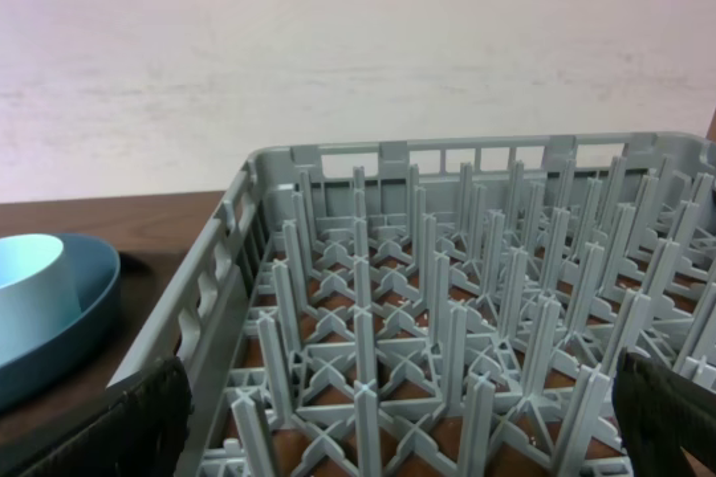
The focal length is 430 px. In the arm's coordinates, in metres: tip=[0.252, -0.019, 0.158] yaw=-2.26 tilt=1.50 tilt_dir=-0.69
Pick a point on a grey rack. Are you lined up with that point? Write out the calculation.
Grey rack: at (403, 309)
Spot straight below the gripper: below the image
Offset right in the image ≈ 0.002 m
Offset up in the image ≈ 0.212 m
Image right, in the arm's axes = (cos(yaw), sin(yaw)) = (cos(-2.26), sin(-2.26)) = (-0.636, -0.772)
Image up, in the arm's axes = (-sin(yaw), cos(yaw)) = (0.772, -0.636)
Move = offset right · image right + offset up · image up = 0.002 · (-0.636, -0.772) + 0.212 · (0.772, -0.636) = (0.162, -0.136) m
Target = tip + move = (0.252, -0.019) + (0.162, -0.136) = (0.414, -0.155) m
Distance to move = √(0.162² + (-0.136)²) = 0.212 m
Lined up (within 0.02 m)? 0.212 ≥ 0.02, so no
